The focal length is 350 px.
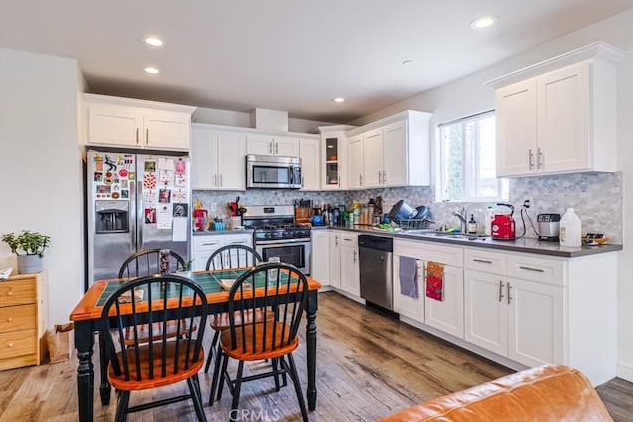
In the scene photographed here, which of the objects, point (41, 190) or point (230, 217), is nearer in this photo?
point (41, 190)

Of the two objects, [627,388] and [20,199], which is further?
[20,199]

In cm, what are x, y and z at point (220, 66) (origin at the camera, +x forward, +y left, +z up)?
(339, 93, 140)

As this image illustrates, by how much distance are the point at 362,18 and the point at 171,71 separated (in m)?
2.03

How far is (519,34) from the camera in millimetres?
2761

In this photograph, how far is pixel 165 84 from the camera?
3855 millimetres

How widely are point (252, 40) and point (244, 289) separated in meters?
2.02

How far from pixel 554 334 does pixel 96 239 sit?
3908 mm

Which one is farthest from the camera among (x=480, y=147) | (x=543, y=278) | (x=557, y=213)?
(x=480, y=147)

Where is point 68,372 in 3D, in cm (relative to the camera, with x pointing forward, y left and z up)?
(268, 190, -124)

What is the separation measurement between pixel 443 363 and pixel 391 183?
2.20 m

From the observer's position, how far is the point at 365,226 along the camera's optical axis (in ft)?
15.5

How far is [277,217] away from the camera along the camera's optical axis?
17.0 ft

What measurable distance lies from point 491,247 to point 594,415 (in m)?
1.91

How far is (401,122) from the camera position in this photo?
4104 mm

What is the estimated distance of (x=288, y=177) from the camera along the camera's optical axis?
4888 mm

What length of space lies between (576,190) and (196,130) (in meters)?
4.03

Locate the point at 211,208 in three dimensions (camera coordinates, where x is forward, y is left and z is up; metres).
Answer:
(4.76, 1.43, 0.03)

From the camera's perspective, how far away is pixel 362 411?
212 centimetres

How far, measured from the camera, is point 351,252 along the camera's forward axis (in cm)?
443

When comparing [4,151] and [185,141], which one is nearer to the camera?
[4,151]

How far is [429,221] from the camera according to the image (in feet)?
13.5

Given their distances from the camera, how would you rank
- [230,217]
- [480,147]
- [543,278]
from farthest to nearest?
[230,217], [480,147], [543,278]
